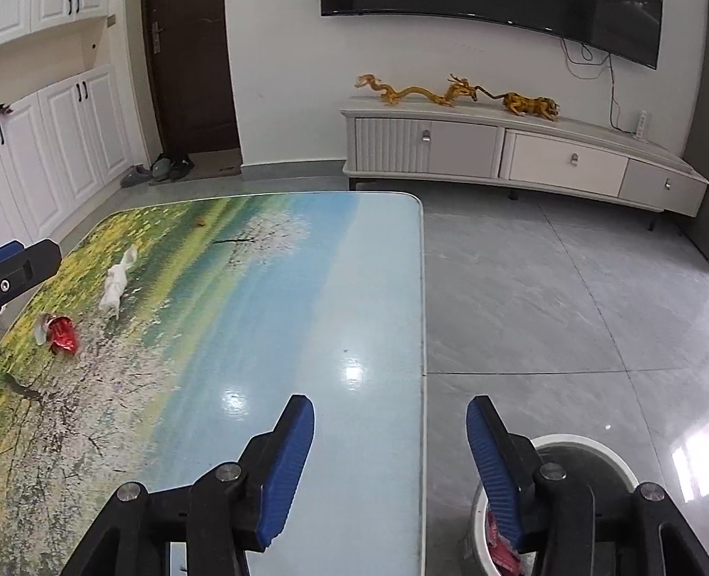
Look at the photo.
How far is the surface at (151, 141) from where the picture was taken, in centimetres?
219.4 cm
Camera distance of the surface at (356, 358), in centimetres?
27.4 cm
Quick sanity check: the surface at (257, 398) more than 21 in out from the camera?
No
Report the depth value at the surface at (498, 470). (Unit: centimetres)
7.6 cm
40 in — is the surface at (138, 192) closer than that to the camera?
No
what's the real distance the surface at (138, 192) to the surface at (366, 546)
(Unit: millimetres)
2459 mm
